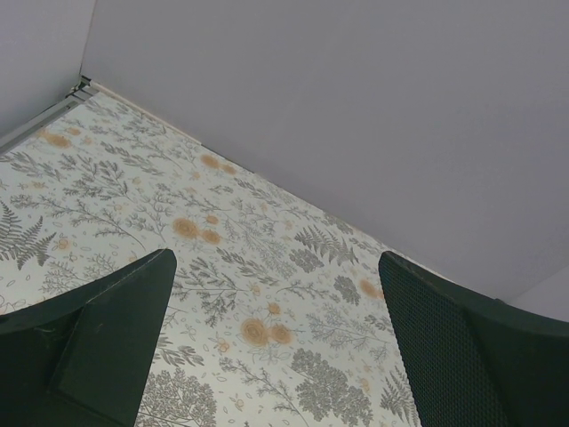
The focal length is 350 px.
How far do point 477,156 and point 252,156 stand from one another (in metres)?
0.472

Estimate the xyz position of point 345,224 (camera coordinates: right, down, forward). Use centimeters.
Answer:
(15.4, 1.8, 79.0)

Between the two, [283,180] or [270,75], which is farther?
[283,180]

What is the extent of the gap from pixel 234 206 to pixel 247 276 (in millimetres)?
150

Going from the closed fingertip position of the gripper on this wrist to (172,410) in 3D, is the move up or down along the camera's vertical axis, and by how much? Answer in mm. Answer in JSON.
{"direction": "down", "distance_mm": 170}

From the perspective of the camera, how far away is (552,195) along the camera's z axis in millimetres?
768

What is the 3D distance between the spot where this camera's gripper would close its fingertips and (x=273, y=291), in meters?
0.385

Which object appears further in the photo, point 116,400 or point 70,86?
point 70,86

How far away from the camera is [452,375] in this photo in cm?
8.8

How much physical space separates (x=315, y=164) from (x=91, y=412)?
698mm

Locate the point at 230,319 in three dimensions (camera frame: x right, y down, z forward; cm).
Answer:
(-6.0, 13.2, 44.6)

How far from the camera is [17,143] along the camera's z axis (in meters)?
0.467

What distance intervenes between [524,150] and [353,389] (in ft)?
1.962

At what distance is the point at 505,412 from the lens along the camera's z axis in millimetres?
69

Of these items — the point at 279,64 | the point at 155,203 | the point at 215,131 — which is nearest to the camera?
the point at 155,203

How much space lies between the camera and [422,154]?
726 millimetres

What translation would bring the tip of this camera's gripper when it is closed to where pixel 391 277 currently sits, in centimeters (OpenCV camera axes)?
(4.6, 0.6, -1.4)

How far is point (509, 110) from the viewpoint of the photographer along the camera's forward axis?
2.179ft

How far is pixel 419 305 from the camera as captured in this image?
0.108 m

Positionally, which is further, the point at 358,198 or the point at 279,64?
the point at 358,198

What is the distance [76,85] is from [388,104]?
0.599 m

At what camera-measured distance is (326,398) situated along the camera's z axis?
1.435ft

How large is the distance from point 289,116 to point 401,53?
0.230 metres

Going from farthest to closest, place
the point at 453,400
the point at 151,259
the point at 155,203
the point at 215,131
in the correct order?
the point at 215,131 → the point at 155,203 → the point at 151,259 → the point at 453,400

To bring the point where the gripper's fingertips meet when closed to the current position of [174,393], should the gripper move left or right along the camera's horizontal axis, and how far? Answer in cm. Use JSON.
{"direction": "left", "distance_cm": 10.2}

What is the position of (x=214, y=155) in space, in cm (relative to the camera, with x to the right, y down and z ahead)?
(-12.6, -12.4, 70.3)

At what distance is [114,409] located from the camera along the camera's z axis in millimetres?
99
